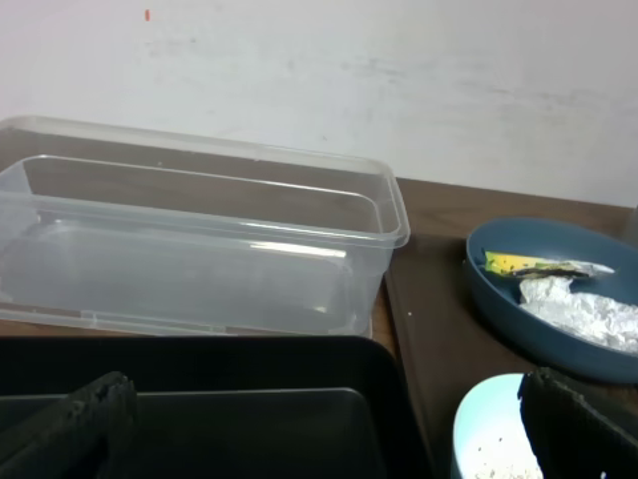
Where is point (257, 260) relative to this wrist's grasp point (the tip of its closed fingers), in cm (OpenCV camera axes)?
(-4.1, -2.0, 18.7)

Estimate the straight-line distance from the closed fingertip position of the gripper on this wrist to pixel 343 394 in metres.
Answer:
0.205

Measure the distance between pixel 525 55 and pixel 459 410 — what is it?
476 mm

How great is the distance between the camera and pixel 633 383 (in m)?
0.309

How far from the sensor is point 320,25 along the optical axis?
51.5 centimetres

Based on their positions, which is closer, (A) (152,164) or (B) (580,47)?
(A) (152,164)

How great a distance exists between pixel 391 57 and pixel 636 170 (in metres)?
0.396

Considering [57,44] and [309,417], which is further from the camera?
[57,44]

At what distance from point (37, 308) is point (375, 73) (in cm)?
44.2

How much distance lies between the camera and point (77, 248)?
0.282 m

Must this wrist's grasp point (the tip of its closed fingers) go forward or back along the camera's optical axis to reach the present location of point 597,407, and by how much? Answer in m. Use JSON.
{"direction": "back", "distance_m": 0.026}

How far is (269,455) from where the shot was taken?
24.6cm

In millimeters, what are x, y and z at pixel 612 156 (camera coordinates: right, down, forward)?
(415, -118, 598)

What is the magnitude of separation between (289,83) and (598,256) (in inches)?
15.95

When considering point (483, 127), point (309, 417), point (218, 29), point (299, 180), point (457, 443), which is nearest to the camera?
point (457, 443)

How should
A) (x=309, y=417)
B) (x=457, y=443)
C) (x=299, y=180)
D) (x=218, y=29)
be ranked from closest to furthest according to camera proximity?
(x=457, y=443), (x=309, y=417), (x=299, y=180), (x=218, y=29)

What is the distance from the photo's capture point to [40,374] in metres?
0.258

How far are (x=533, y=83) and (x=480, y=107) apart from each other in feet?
0.232

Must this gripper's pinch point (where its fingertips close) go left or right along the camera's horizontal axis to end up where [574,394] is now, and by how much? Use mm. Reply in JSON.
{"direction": "right", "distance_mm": 44}

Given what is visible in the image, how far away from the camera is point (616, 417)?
0.216 ft

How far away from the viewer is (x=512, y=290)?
0.405 metres

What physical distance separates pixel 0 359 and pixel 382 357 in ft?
0.740

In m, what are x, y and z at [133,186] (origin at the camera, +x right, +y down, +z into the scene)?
(-0.174, -0.049, 0.407)

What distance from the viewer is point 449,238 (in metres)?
0.482

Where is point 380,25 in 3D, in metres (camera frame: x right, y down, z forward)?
(0.074, -0.256, 0.515)

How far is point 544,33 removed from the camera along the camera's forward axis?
51.8 centimetres
